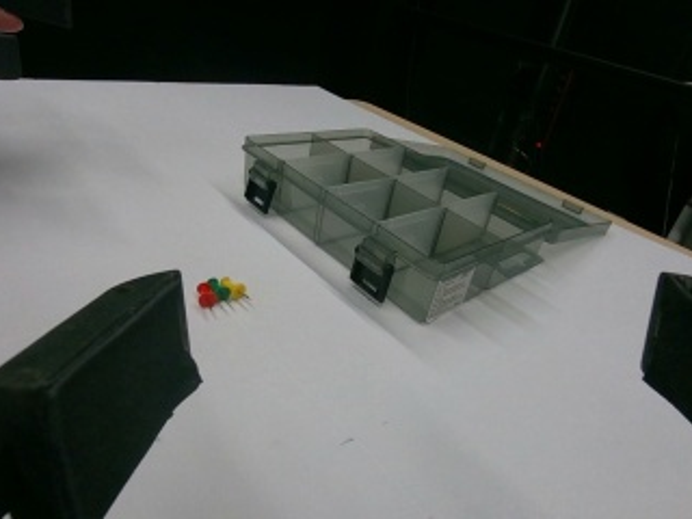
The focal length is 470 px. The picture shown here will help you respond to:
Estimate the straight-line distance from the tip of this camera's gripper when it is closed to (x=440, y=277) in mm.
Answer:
133

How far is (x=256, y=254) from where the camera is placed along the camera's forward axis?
0.296 meters

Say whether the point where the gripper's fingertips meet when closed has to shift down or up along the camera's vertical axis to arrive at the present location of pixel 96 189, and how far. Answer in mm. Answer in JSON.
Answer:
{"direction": "up", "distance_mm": 55}

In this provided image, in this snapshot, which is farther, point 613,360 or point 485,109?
point 485,109

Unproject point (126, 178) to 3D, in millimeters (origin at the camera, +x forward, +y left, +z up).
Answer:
(356, 161, 60)

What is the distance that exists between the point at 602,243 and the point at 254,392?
337 mm

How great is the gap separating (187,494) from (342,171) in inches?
10.08

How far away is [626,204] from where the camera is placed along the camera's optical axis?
1758mm

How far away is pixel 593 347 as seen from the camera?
27.0 cm

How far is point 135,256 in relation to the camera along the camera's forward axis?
27.4 cm

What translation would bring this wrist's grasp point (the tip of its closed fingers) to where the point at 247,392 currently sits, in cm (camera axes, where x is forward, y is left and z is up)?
(9.2, 5.8, -5.0)

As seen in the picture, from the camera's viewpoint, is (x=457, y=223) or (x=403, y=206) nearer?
(x=457, y=223)

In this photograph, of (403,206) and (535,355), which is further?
(403,206)

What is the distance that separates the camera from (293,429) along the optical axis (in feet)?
0.627

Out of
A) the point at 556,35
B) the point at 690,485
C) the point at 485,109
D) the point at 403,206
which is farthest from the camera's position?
the point at 485,109

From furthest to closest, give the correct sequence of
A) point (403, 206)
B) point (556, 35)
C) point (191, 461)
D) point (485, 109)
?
point (485, 109), point (556, 35), point (403, 206), point (191, 461)

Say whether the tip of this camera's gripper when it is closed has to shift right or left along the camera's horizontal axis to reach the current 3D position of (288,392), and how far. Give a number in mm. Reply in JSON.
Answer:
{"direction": "left", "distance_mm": 41}

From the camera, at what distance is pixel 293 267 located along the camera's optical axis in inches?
11.43

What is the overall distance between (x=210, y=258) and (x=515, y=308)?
0.190 meters

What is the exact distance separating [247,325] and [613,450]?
7.17 inches

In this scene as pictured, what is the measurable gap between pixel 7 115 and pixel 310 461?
16.19 inches

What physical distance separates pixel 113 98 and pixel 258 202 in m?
0.272

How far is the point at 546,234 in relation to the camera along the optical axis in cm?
30.9

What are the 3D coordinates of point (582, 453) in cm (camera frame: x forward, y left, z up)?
(20.2, -10.5, -8.6)

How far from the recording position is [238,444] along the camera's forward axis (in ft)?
0.595

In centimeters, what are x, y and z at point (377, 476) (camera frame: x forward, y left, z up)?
(17.8, -1.2, -8.3)

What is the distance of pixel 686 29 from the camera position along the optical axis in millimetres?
1316
